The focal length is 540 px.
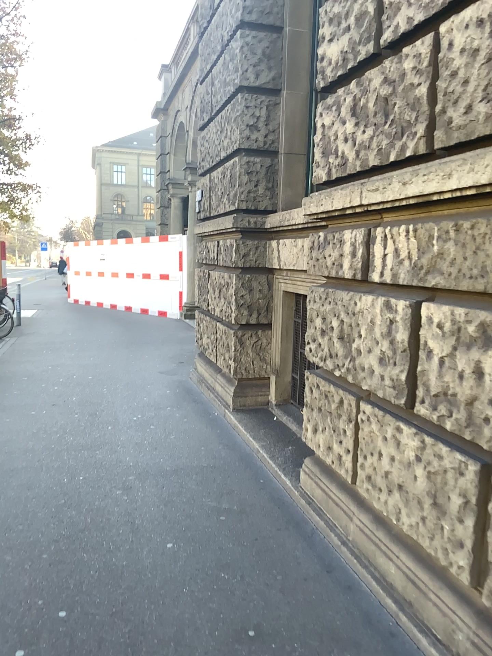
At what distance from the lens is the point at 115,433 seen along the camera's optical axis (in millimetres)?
4484

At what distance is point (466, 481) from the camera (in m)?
1.86

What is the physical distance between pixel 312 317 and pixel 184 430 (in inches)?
77.6

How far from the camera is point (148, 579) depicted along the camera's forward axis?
8.23 feet

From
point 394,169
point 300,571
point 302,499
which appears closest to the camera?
point 394,169

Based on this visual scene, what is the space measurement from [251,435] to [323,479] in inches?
55.0

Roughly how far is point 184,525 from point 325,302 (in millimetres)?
1456

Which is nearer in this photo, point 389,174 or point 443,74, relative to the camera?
point 443,74

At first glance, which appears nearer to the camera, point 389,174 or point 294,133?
point 389,174

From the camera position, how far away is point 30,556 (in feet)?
8.88

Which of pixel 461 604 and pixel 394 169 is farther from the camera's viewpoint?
pixel 394 169

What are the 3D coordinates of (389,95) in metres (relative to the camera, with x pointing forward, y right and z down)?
(2.31, 0.61, -0.96)

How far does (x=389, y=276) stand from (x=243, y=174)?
2.75 meters

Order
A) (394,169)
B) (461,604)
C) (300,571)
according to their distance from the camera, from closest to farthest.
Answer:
(461,604) < (394,169) < (300,571)

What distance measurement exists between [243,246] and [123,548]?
2876mm

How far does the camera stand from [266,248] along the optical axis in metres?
4.72

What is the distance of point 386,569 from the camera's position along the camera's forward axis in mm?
2369

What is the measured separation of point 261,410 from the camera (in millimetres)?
4961

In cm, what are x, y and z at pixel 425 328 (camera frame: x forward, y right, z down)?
(208, 69, 3)

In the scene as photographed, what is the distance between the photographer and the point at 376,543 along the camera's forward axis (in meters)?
2.47

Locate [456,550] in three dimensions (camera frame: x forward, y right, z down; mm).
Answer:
(1894, 737, 803)

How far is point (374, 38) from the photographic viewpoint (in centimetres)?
243

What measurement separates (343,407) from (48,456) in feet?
7.82
